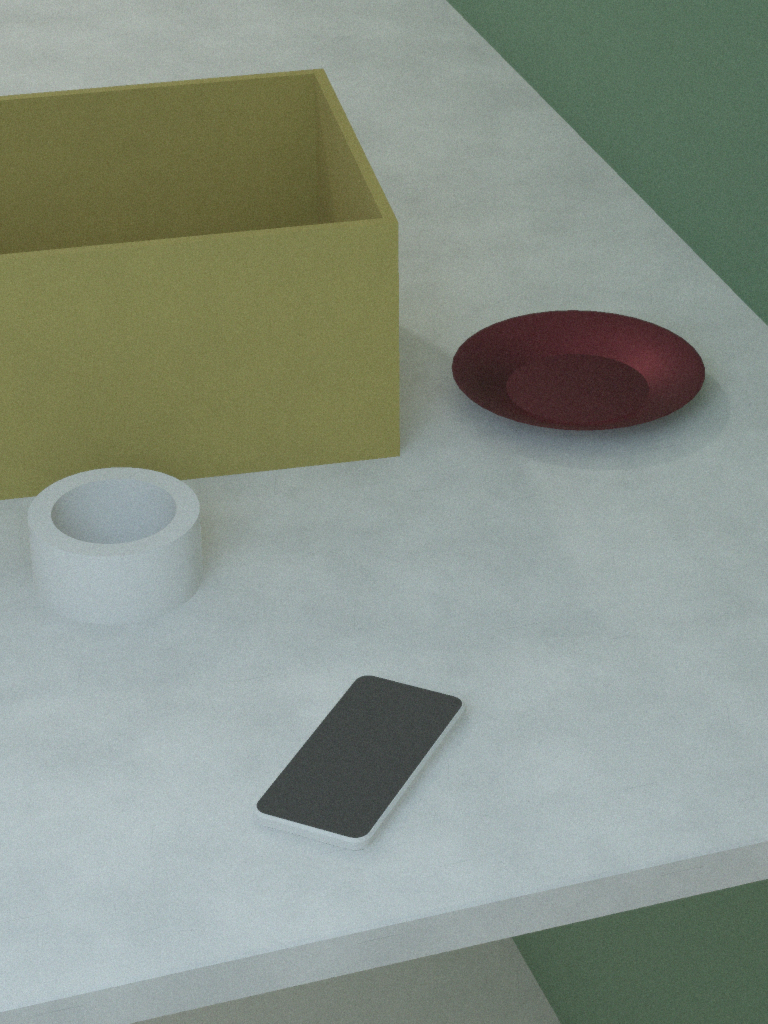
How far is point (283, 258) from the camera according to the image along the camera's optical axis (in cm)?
170.8

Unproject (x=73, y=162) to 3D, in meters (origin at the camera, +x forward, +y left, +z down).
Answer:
(1.919, 0.219, -0.246)

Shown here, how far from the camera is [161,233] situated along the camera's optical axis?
1.960 m

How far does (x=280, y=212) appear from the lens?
1.971 meters

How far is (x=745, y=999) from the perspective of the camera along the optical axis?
7.299ft

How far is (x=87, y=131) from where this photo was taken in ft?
6.263

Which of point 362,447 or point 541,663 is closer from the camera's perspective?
point 541,663

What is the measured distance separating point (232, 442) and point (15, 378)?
15.0 centimetres

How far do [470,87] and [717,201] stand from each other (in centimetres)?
40.0

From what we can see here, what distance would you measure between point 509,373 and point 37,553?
40.6 cm

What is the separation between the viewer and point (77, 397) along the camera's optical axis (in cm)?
172.9

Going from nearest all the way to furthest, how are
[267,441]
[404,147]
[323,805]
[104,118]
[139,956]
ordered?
1. [139,956]
2. [323,805]
3. [267,441]
4. [104,118]
5. [404,147]

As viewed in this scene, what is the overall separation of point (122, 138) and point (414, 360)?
0.258 meters

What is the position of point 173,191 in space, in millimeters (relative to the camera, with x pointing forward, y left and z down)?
(1946, 150, -229)

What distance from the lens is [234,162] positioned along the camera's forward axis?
194.4cm

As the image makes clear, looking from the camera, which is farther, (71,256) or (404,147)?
(404,147)

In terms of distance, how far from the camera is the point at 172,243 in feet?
5.538
